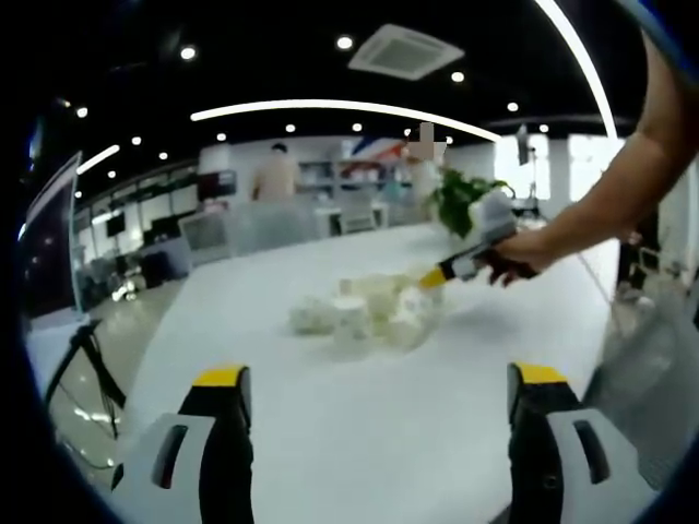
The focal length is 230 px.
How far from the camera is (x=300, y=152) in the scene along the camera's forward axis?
4.61m

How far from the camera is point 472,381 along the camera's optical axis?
0.26 metres

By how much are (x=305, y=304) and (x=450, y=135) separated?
7.22m

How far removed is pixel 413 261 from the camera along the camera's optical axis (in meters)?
0.75

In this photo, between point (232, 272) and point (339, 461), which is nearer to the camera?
point (339, 461)

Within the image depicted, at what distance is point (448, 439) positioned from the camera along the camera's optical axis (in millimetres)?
184

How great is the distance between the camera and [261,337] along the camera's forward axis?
1.242ft

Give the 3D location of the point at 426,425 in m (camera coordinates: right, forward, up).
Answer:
(0.058, 0.207, -0.170)

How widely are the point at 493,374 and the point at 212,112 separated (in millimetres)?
3949

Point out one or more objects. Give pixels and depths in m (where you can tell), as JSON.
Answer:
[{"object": "black tripod stand", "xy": [104, 374]}, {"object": "potted plant", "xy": [458, 203], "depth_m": 0.739}, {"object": "white table", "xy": [359, 438], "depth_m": 0.197}]

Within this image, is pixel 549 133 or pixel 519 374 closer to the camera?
pixel 519 374

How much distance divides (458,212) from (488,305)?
426 mm

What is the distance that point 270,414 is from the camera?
22.2 centimetres

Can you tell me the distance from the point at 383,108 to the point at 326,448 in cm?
448.9

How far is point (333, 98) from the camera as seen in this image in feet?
11.70

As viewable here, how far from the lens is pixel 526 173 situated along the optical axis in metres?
4.34

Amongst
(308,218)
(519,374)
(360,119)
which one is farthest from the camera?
(360,119)

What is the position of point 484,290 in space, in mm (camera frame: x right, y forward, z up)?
(264, 506, -52)
